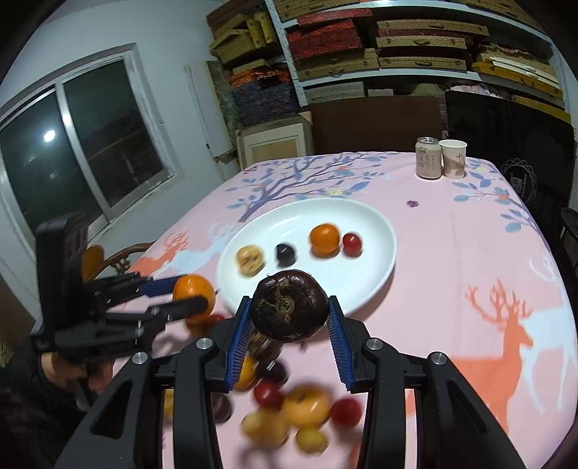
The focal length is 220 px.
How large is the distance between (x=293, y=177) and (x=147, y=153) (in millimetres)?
1247

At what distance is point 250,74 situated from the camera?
53.13 inches

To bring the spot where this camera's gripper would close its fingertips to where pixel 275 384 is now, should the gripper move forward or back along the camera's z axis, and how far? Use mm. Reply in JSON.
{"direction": "forward", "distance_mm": 57}

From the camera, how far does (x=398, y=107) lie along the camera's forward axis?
1001mm

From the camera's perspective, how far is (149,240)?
1262mm

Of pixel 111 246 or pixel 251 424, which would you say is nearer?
pixel 251 424

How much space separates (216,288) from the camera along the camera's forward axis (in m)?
0.339

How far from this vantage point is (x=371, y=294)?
0.706ft

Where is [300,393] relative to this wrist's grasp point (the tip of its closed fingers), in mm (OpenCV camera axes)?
(7, 93, 35)

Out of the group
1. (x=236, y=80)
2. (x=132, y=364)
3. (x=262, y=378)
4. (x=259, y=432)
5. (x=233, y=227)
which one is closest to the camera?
(x=132, y=364)

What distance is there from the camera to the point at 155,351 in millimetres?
258

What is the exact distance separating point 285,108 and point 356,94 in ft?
1.794

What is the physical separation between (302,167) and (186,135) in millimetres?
1165

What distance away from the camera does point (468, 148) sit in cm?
83.7

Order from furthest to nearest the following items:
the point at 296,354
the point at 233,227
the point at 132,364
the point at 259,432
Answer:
the point at 233,227, the point at 296,354, the point at 259,432, the point at 132,364

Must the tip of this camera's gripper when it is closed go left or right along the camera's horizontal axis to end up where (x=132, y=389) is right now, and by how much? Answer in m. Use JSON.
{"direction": "left", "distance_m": 0.052}

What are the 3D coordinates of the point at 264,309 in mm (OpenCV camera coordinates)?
(-13, 32, 109)

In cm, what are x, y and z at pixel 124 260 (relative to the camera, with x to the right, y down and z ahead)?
(-77.5, 6.8, 82.3)

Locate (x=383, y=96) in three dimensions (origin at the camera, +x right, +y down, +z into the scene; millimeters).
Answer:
(544, -878, 1003)

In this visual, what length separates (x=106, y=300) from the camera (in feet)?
0.515

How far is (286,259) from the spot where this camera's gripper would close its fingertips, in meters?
0.189

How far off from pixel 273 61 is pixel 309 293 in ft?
7.060

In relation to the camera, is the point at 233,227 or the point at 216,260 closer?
the point at 216,260

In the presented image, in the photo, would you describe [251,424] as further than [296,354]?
No

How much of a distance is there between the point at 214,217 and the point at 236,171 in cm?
140.0

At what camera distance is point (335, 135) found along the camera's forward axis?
1291 millimetres

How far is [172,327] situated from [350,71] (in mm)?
1470
